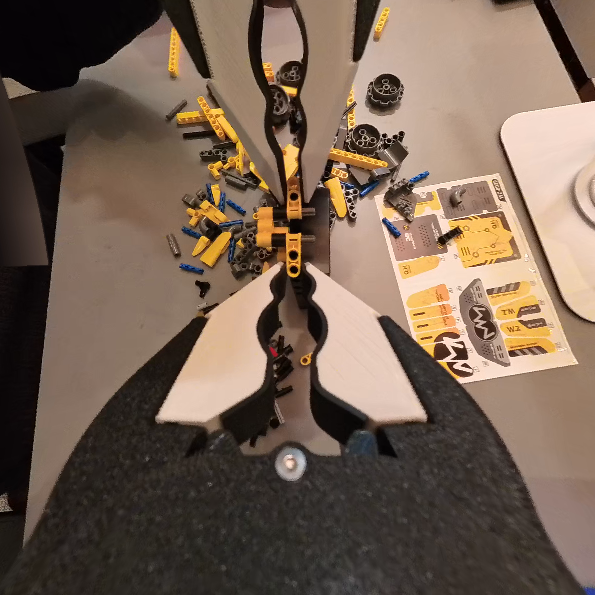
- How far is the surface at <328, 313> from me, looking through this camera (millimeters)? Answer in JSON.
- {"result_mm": 99}
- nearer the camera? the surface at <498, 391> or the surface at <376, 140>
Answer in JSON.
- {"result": "surface at <498, 391>"}
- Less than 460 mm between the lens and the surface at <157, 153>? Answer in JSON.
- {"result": true}
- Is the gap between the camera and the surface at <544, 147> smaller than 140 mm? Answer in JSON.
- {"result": false}
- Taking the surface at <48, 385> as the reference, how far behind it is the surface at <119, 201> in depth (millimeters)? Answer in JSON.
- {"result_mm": 41}
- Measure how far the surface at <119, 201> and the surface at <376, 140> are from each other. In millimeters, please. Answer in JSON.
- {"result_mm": 284}
